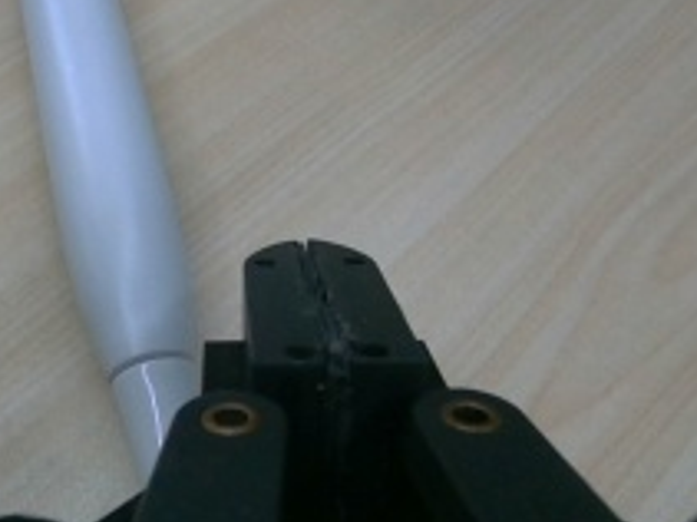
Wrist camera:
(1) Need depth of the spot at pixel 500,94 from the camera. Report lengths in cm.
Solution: 19.6 centimeters
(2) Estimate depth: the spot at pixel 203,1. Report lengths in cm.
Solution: 20.5 centimeters
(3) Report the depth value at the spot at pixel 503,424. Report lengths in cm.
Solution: 7.3 centimeters
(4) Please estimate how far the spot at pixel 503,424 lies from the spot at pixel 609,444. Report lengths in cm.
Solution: 8.5 centimeters
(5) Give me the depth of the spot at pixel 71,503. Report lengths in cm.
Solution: 12.7 centimeters
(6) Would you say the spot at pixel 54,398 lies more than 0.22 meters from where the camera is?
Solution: no
